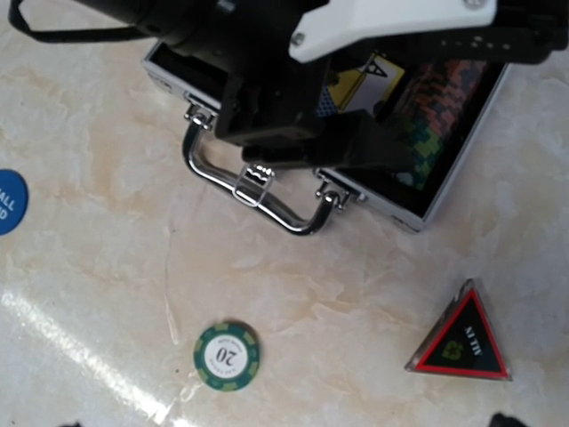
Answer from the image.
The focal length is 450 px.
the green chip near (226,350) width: 4.0 cm
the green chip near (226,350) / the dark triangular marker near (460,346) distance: 14.2 cm
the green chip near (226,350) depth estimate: 26.7 cm
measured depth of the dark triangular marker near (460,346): 25.7 cm
